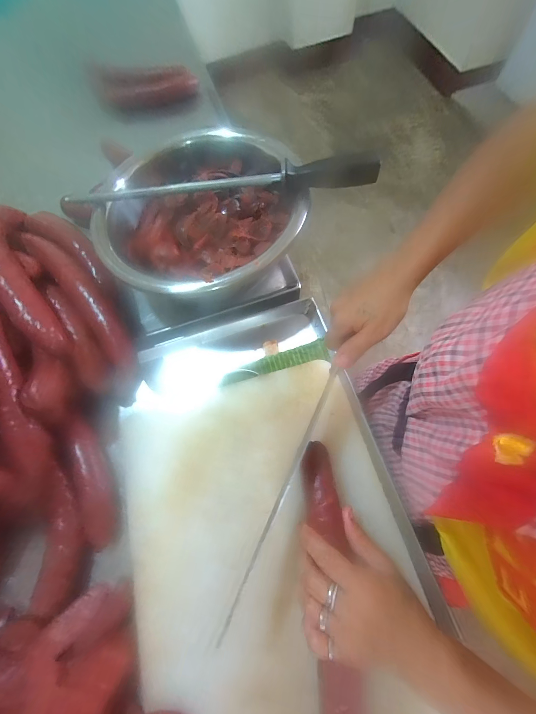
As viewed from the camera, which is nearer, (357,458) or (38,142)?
(357,458)

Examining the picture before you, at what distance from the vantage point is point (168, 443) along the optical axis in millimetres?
357

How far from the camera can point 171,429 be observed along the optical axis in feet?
1.19

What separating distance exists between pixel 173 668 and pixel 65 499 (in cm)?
21.1

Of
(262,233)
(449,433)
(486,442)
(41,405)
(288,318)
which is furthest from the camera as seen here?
(288,318)

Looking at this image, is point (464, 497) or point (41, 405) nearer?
point (464, 497)

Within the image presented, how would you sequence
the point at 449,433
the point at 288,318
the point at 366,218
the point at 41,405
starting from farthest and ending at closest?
the point at 366,218 > the point at 288,318 > the point at 41,405 > the point at 449,433

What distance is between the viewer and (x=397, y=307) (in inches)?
11.44

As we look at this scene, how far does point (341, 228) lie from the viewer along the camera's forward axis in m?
1.61

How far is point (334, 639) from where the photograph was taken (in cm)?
23.1

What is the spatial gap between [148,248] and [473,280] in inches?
51.81

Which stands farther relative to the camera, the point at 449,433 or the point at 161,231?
the point at 161,231

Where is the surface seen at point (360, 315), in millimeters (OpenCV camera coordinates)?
(96, -43, 291)

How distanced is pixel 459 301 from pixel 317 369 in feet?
3.95

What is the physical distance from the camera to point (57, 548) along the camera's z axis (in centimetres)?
31.6

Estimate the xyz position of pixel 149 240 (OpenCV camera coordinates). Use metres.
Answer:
(-0.171, -0.169, 0.404)

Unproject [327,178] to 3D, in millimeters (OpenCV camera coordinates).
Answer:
(76, -228, 356)

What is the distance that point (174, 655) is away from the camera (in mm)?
278

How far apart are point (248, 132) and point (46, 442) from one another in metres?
0.49

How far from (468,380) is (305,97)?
2690 millimetres

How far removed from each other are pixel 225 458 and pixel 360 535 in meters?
0.17

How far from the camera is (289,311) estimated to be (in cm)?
42.8

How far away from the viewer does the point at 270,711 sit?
0.26 m
